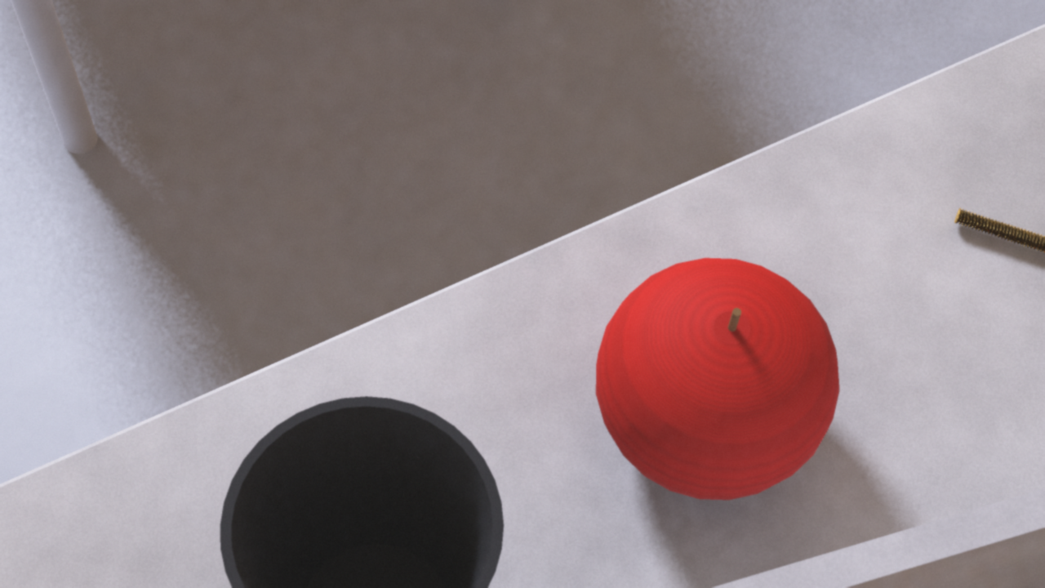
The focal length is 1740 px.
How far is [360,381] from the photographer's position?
0.573m

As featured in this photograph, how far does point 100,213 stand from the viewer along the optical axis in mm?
1405

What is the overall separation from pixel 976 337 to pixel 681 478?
0.133 metres

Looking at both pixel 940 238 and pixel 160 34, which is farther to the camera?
pixel 160 34

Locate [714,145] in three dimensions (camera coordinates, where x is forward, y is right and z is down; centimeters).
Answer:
(145.5, 16.1, -12.4)

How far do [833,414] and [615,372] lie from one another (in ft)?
0.222

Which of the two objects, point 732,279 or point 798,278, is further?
point 798,278

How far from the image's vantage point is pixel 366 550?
1.778 ft

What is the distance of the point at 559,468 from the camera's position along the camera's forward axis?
1.842 feet

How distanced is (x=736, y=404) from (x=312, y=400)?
147 mm

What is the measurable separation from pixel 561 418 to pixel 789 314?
0.302 feet

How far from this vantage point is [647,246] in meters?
0.601

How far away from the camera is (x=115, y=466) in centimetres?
55.7

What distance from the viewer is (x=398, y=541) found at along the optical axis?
1.771ft

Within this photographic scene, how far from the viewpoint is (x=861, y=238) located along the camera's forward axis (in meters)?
0.605

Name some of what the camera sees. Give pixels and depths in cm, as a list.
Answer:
- bolt [1001, 229]: 60.1 cm

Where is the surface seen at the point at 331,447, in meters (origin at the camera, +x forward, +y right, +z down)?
(0.492, -0.054, 0.043)

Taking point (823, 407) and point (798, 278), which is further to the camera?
point (798, 278)
